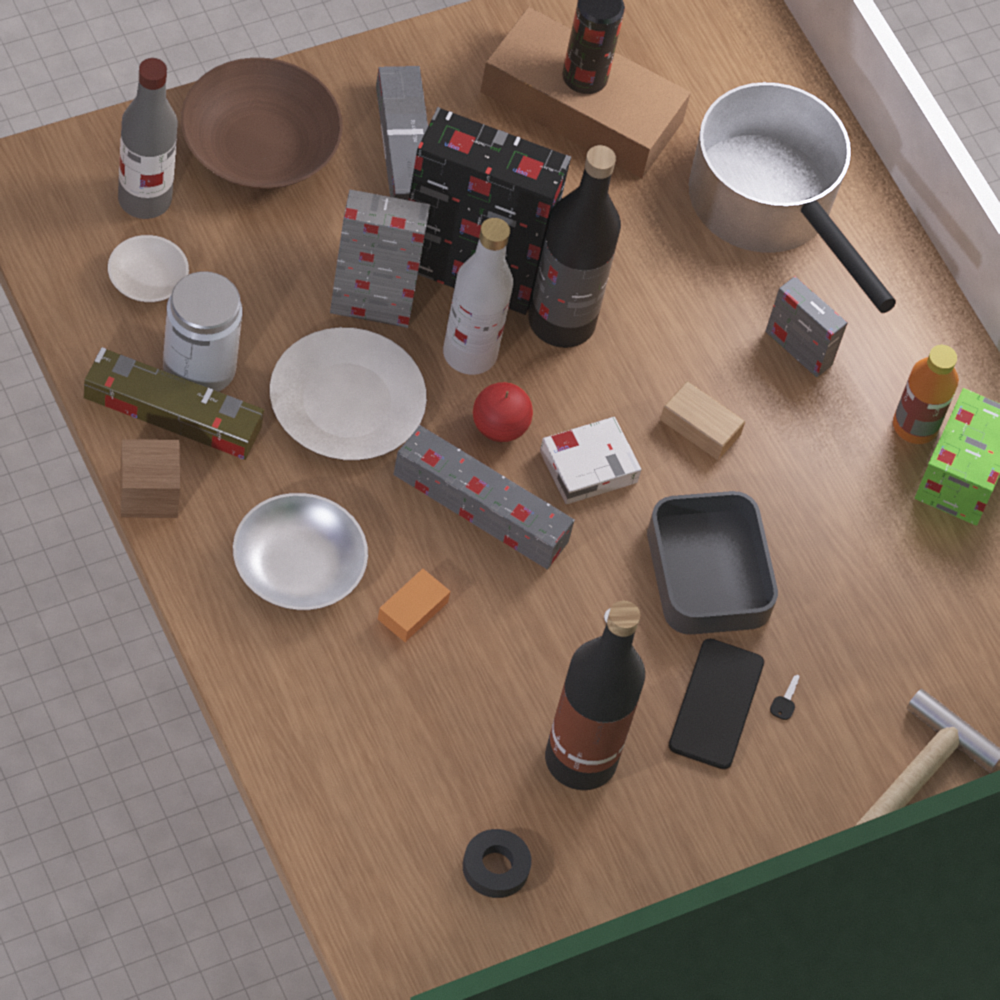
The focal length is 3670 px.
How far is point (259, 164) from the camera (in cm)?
411.5
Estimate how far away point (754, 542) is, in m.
3.932
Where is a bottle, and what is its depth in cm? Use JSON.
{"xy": [148, 146], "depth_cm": 394.9}
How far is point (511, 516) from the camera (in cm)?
386.4
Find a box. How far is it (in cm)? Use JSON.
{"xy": [585, 120], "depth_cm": 414.7}
